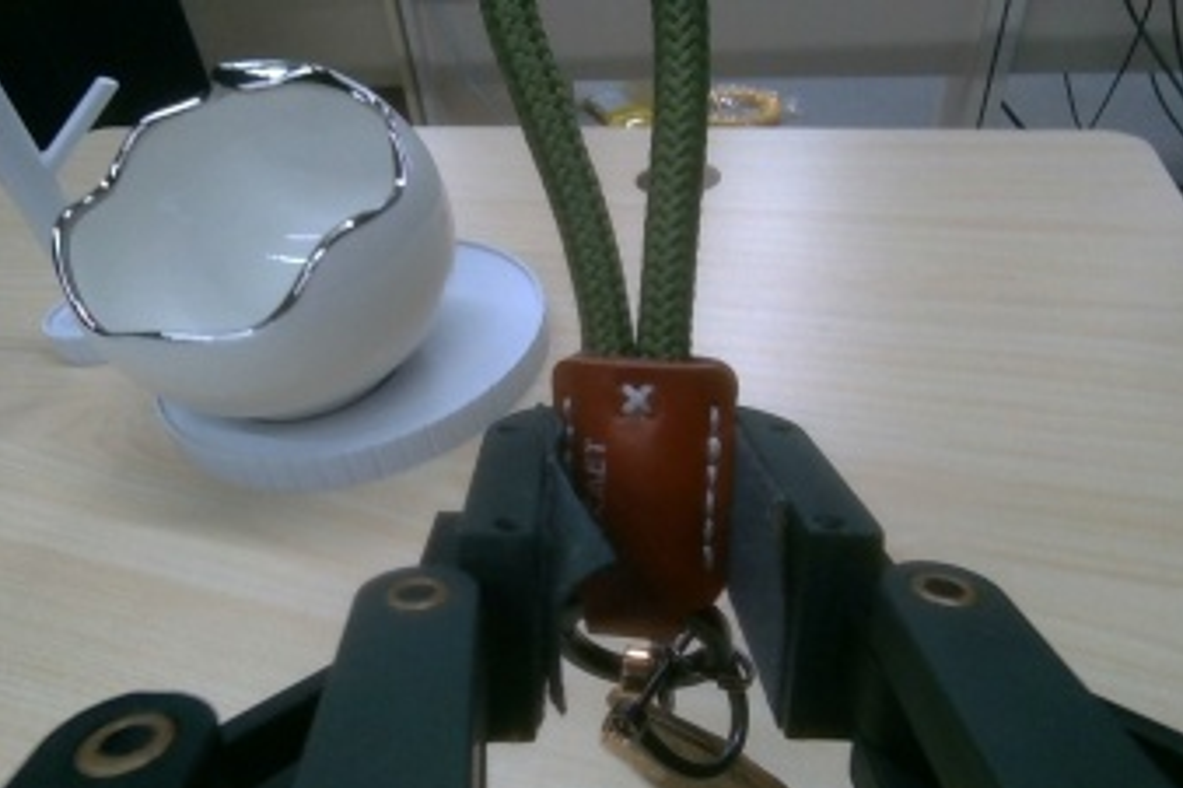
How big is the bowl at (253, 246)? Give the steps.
Physical span: about 12.3 cm
Edges: (133, 381), (398, 116)
Apparent span = sqrt((398 - 133)^2 + (381 - 116)^2) = 375 px
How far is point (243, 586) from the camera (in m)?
0.245
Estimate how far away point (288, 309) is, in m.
0.228
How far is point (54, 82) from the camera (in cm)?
111.9
